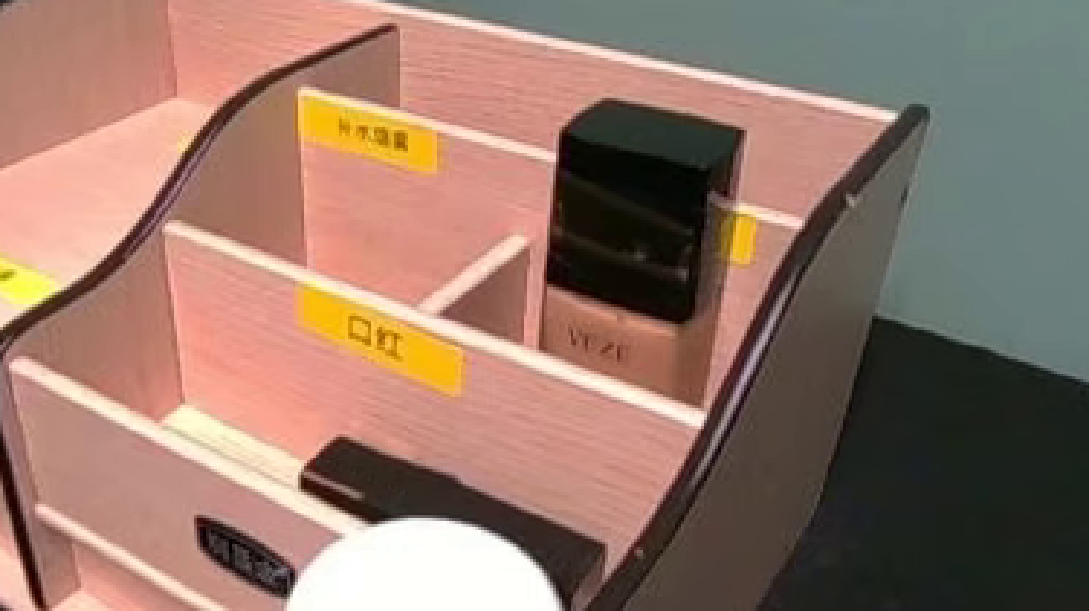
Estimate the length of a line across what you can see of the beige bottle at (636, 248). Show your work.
Actual size ~ 3.8 cm
Opposite edges: (552, 236), (715, 260)
Apparent size = sqrt((715 - 552)**2 + (260 - 236)**2) = 165 px
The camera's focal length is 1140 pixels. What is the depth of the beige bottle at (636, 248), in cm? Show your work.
Distance from the camera = focal length * actual size / apparent size = 1140 * 3.8 / 165 = 26.3 cm
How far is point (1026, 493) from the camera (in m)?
0.38
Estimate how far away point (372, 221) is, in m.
0.35
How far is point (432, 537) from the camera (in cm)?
15.0
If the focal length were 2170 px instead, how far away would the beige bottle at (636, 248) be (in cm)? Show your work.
Distance from the camera = focal length * actual size / apparent size = 2170 * 3.8 / 165 = 50.0 cm
